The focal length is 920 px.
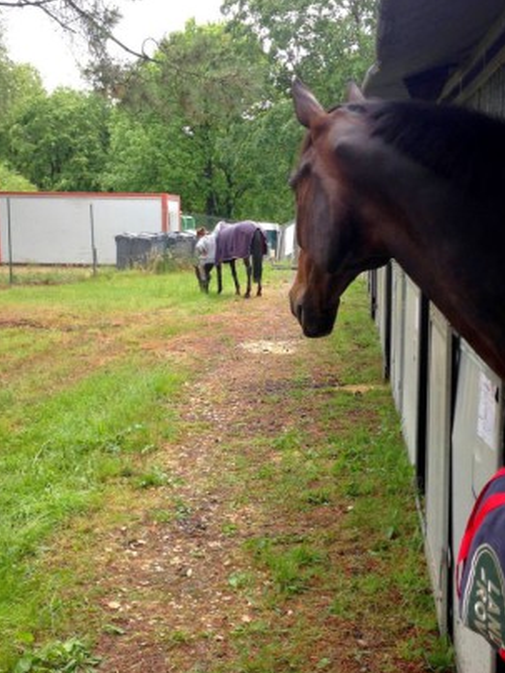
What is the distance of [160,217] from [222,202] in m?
18.9

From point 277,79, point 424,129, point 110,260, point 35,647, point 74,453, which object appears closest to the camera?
point 424,129

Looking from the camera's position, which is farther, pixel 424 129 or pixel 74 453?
pixel 74 453

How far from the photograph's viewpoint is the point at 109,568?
4784 millimetres

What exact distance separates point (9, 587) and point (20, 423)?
12.6 ft

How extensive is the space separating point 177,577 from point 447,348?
1.97 m

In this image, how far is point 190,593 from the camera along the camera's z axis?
4513 millimetres

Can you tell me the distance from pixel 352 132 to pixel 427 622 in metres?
2.29

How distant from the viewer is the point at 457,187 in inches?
95.9

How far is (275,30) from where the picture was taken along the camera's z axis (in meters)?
27.3

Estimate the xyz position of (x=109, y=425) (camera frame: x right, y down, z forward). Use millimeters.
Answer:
(-1178, 737, 7637)

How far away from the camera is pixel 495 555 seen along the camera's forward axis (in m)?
1.90

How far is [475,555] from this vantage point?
2.04 metres

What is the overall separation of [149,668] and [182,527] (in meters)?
1.74

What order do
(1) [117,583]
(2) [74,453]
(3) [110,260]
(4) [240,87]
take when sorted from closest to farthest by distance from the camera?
(1) [117,583] < (2) [74,453] < (4) [240,87] < (3) [110,260]

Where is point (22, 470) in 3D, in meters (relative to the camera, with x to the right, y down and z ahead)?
(-1.61, 0.94, 6.50)

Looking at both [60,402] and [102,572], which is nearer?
[102,572]

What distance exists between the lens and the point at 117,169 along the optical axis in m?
49.8

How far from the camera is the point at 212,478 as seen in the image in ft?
21.2

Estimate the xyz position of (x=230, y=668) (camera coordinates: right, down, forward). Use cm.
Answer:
(-9, 136, 371)

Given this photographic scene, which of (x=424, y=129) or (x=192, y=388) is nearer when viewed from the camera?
(x=424, y=129)

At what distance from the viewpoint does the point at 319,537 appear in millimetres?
5198

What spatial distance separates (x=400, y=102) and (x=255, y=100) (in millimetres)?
9672
